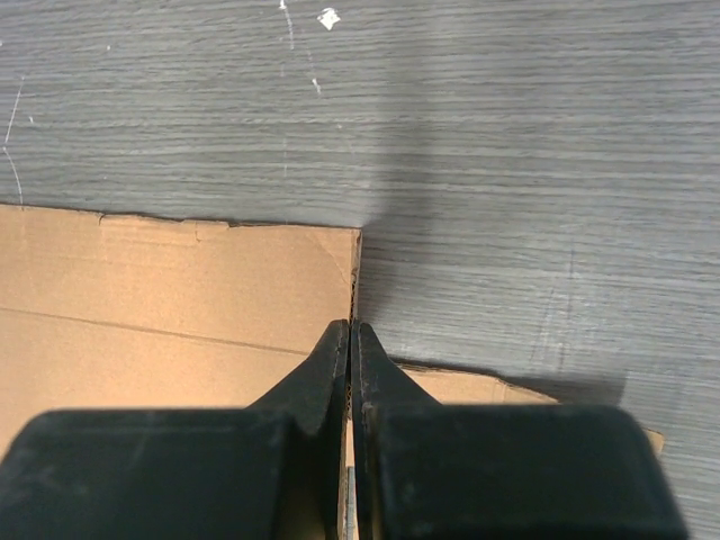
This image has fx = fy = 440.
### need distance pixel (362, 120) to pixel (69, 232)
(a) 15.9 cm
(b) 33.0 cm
a

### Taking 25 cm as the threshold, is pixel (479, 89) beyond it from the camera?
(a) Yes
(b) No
b

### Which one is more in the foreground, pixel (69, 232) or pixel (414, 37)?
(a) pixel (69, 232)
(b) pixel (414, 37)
b

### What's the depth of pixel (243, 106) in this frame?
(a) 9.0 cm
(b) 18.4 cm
b

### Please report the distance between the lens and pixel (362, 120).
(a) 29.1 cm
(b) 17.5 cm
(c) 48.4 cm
b

